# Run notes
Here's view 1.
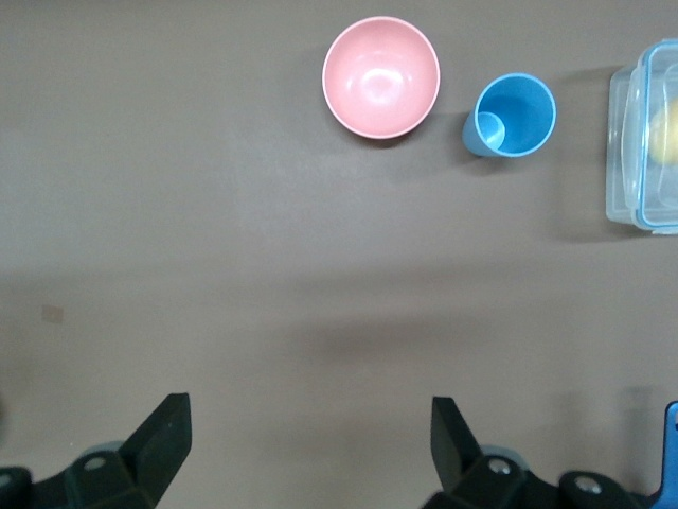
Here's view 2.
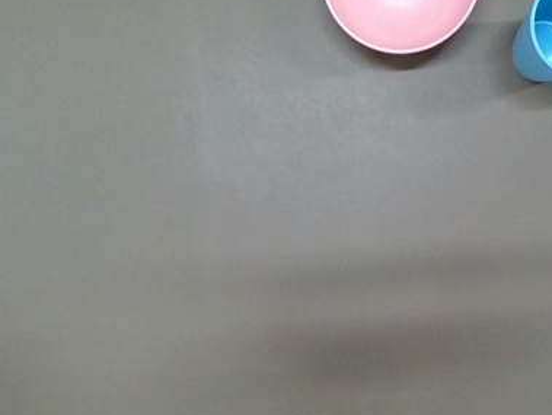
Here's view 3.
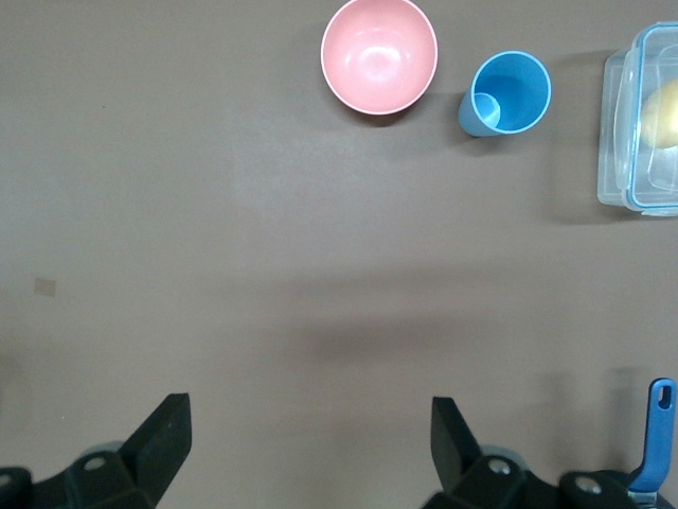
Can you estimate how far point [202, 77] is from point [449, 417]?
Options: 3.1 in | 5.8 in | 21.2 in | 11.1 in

21.2 in

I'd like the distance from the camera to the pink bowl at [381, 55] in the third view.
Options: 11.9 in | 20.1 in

20.1 in

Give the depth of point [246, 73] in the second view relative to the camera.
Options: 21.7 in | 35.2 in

21.7 in

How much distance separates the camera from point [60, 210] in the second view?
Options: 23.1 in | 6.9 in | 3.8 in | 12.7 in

23.1 in

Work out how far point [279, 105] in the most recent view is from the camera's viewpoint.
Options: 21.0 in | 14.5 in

21.0 in

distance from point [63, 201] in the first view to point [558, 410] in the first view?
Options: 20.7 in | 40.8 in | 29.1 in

29.1 in

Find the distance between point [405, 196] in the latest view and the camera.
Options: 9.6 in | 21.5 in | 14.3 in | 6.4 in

21.5 in

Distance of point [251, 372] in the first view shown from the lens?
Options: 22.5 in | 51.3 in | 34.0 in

22.5 in

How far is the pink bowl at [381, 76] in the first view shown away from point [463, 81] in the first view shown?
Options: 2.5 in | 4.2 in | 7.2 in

4.2 in

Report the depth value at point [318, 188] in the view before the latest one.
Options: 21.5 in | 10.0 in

21.5 in

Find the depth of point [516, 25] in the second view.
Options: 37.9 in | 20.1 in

20.1 in

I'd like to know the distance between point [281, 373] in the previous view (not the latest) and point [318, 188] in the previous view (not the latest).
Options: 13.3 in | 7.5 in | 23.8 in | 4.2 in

7.5 in

